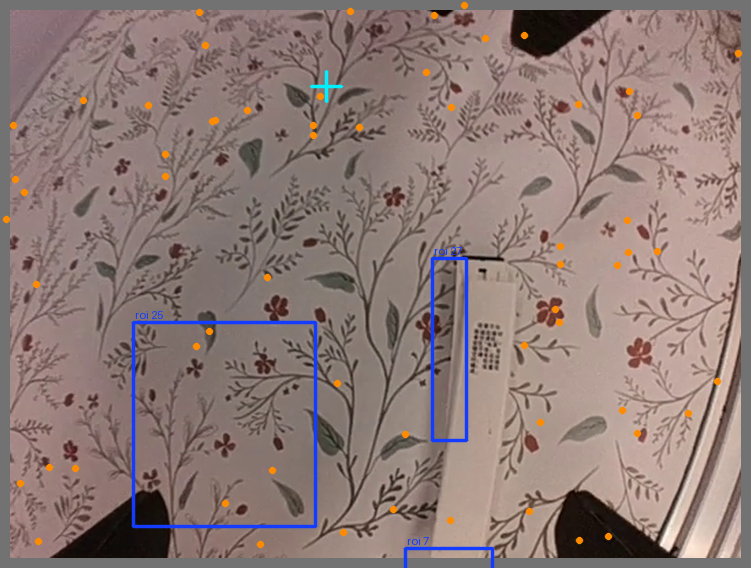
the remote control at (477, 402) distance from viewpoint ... 23.0 cm.
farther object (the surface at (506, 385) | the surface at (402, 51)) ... The surface at (402, 51).
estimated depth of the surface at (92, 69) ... 40.3 cm.
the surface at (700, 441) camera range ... 22.7 cm.
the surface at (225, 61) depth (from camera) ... 36.6 cm.
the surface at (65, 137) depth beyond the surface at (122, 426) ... 9.5 cm.
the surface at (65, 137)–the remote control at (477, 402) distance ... 43.9 cm.
